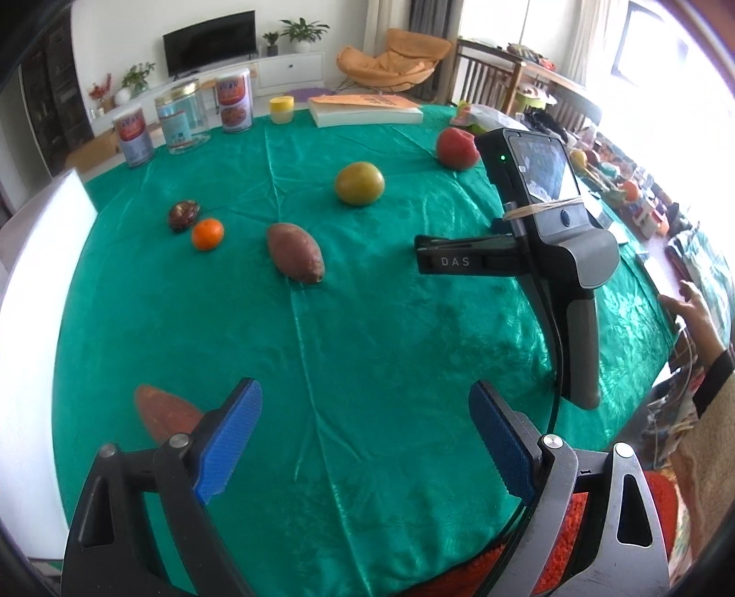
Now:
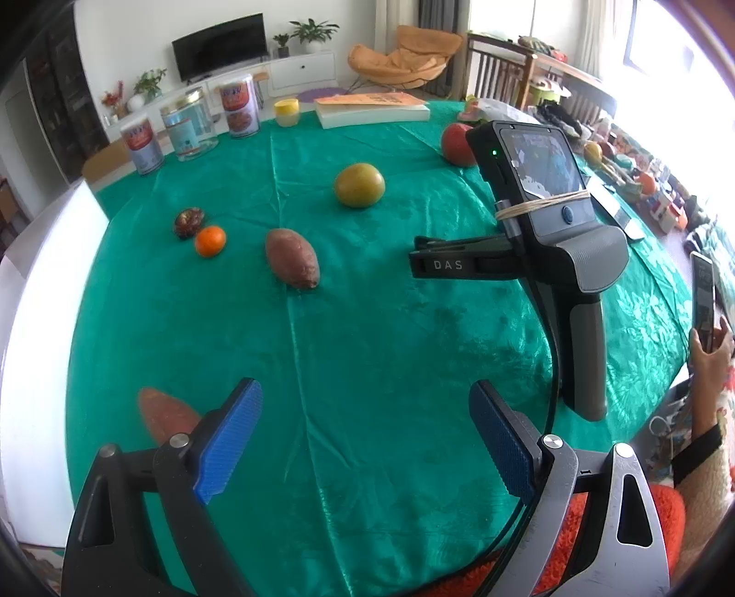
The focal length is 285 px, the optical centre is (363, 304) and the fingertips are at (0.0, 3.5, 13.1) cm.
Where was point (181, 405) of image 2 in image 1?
[183, 404]
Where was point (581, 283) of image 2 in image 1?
[581, 280]
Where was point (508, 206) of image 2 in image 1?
[515, 208]
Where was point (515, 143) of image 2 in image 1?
[522, 150]
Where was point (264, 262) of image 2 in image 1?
[265, 257]
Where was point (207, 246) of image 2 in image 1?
[205, 239]
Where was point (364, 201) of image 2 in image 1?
[363, 199]
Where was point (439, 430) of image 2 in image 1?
[446, 421]
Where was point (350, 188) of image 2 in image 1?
[352, 186]
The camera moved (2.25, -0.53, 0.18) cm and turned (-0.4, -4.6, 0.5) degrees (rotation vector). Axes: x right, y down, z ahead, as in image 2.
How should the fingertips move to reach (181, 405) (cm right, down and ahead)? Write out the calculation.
In image 1: (183, 404)
Lens distortion: too large to triangulate
Depth ≈ 15.2 cm
Right of the camera ≈ -12.1 cm
Down from the camera ≈ 6.8 cm
From the fingertips = (right, down, depth) - fingertips = (-12.1, 6.8, 15.2) - (0.0, 3.5, 13.1) = (-12.1, 3.3, 2.1) cm
Is that point where the fingertips would close? no
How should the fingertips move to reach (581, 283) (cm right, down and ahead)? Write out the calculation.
In image 1: (581, 280)
Lens distortion: too large to triangulate
Depth ≈ 11.8 cm
Right of the camera ≈ 11.5 cm
Down from the camera ≈ -1.1 cm
From the fingertips = (right, down, depth) - fingertips = (11.5, -1.1, 11.8) - (0.0, 3.5, 13.1) = (11.5, -4.6, -1.3) cm
Is that point where the fingertips would close? no
